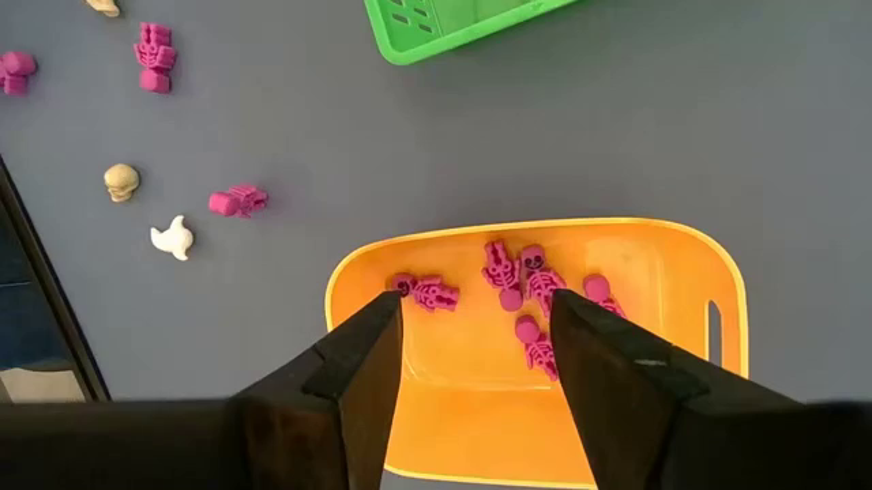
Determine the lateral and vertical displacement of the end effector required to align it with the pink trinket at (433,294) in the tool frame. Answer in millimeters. left by 10 millimeters; down by 45 millimeters
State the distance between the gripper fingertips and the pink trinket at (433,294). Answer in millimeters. 111 millimeters
